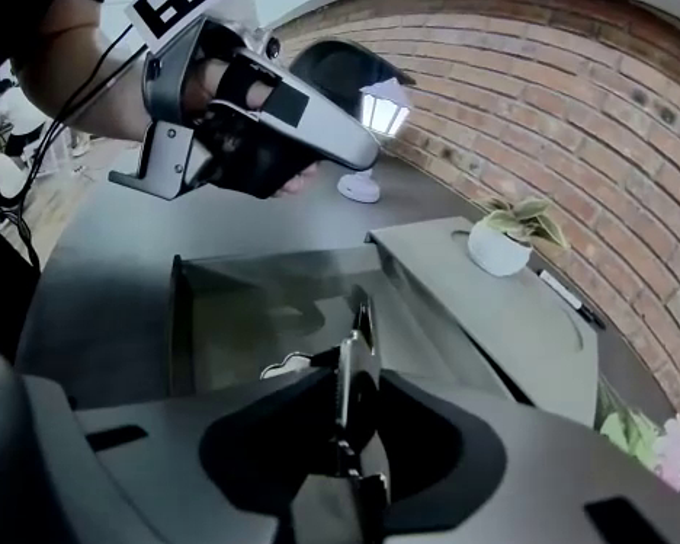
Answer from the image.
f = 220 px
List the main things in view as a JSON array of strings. ["gripper jaws", "hand wearing a gripper device", "open grey box-like compartment", "lantern-style lamp", "potted plant", "black and white marker", "pink flower", "dark table", "brick wall", "black cables"]
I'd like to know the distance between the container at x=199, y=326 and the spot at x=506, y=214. about 0.254 m
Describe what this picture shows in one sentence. A wrist-level view past a gripper's jaws shows an open grey box-like compartment on a dark table, with a hand wearing another gripper device, a lit lantern-style lamp, a potted plant and a brick wall beyond.
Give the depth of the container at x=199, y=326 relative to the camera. about 0.148 m
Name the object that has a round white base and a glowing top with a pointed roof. A lantern-style lamp
